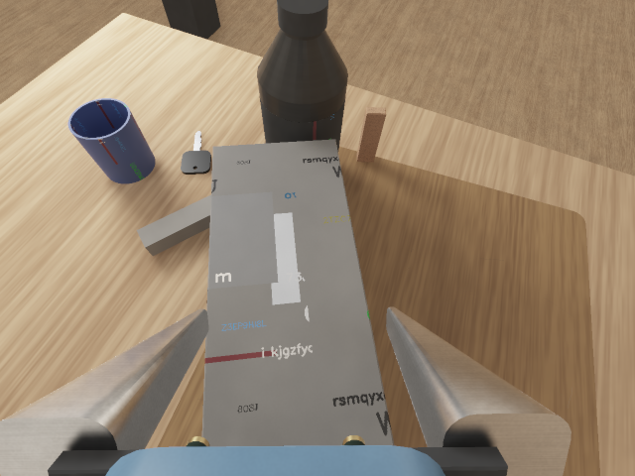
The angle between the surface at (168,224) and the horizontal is 0 deg.
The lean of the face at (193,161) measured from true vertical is 90 deg.
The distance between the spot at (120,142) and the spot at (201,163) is 71 millimetres.
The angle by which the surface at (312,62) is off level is 58 deg.
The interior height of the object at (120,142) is 55 millimetres.
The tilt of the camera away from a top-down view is 29 deg.
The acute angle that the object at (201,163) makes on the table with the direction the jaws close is 85 deg.
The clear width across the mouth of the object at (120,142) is 44 millimetres.
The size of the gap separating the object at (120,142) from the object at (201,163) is 26 millimetres.
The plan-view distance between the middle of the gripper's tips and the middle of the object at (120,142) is 246 millimetres.
